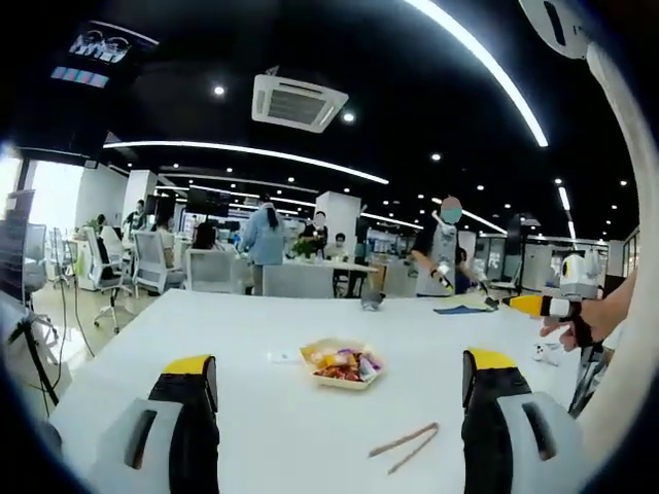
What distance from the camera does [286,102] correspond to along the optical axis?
1.871m

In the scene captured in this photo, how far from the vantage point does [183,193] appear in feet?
17.446

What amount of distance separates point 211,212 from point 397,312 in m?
2.515

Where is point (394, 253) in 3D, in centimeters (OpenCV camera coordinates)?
(159.5, -2.1, 571.4)

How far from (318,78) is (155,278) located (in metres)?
2.556

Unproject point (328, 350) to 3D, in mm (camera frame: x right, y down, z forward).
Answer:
(-17, 261, 554)

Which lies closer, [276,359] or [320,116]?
[276,359]

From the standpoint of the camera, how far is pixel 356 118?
253.4 cm

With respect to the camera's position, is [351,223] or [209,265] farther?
[351,223]

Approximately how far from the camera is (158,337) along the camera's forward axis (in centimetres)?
41.8

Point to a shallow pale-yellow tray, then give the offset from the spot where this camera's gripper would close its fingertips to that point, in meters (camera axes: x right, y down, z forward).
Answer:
(341,364), offset (0.016, 0.203, 0.333)

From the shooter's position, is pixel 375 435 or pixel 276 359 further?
pixel 276 359

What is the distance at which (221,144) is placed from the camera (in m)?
3.273

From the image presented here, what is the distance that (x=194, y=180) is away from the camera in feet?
16.665

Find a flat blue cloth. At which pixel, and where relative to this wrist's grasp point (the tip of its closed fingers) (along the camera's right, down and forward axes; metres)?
(458, 309), offset (0.758, 0.285, 1.032)

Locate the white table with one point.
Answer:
[206,329]

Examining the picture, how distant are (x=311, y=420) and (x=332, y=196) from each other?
5.841 m

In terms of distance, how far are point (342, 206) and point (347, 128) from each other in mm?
3125

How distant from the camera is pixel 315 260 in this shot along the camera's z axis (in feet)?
10.811

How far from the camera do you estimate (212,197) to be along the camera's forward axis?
7.881 ft
